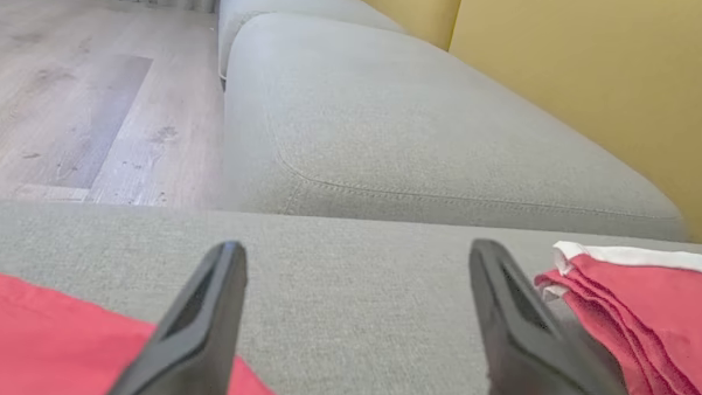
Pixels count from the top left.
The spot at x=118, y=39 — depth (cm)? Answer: 237.3 cm
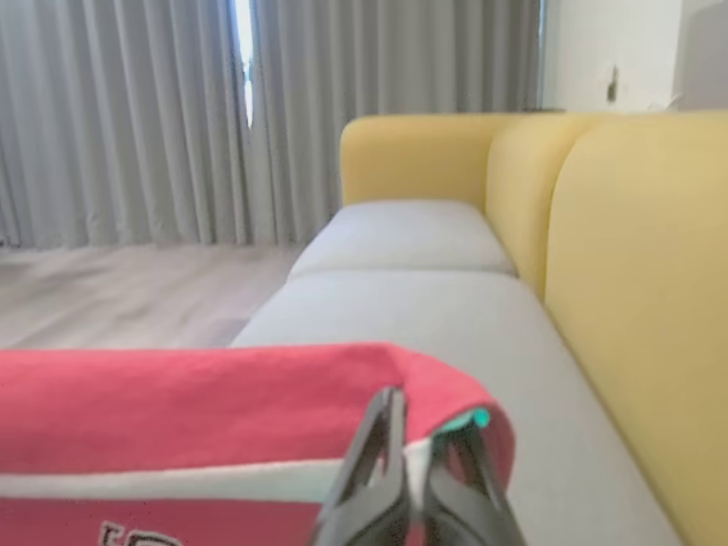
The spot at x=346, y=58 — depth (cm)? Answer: 330.9 cm
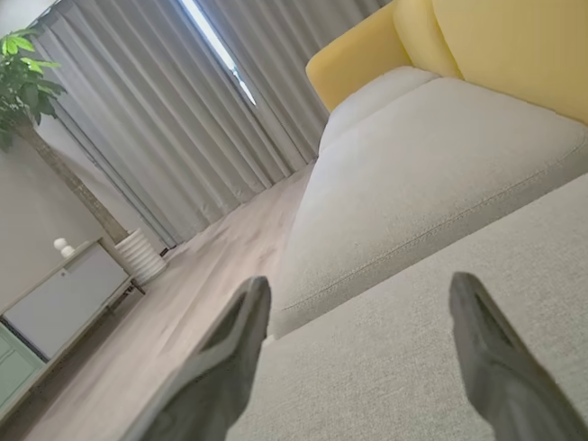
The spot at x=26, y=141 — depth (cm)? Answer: 346.6 cm
